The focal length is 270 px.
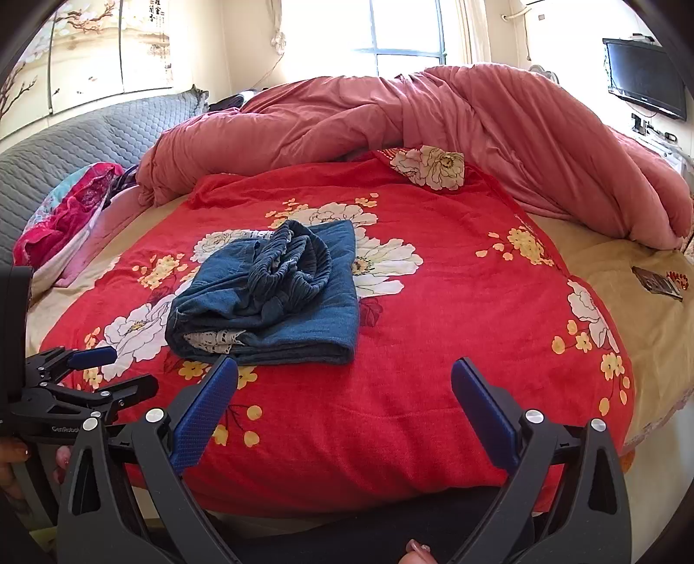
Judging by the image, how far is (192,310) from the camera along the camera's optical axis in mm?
198

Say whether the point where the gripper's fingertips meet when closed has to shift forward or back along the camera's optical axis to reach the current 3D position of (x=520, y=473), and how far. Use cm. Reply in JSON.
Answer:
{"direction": "back", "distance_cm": 8.8}

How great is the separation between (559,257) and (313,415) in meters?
0.395

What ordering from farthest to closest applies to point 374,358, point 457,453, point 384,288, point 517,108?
point 517,108, point 384,288, point 374,358, point 457,453

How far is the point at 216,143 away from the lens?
24.02 inches

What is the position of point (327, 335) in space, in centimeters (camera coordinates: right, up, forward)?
(-1.3, -3.7, 20.0)

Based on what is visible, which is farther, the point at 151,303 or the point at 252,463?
the point at 151,303

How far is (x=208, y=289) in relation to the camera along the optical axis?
0.726 ft

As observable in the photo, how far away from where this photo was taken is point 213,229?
480 millimetres

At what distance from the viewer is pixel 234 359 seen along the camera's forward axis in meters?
0.212

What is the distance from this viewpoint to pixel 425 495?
0.453ft

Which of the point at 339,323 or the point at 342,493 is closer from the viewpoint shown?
the point at 342,493

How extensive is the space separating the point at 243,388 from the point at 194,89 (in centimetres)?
233.3

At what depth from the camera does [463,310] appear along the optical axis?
0.787 ft

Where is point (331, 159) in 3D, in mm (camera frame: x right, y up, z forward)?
(-33, 313, 608)

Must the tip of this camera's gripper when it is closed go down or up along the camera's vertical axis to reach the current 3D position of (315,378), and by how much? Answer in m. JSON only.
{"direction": "down", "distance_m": 0.035}

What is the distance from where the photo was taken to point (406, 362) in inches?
7.83

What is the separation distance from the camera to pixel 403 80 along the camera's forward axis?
56.0 cm

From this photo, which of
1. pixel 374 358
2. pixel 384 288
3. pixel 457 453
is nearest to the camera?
pixel 457 453

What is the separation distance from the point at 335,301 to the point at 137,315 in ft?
0.935

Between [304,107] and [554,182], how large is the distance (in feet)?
2.156

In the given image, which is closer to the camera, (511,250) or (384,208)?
(511,250)

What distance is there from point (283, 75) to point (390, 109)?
2.539 m

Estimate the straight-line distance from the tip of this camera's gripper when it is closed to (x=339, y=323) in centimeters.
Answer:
8.4

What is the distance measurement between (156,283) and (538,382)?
0.503 metres

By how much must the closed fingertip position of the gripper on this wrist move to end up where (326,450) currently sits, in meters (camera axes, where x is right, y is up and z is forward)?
(-0.013, -0.073, 0.024)

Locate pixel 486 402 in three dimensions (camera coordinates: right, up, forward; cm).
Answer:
(4.9, -4.0, 7.6)
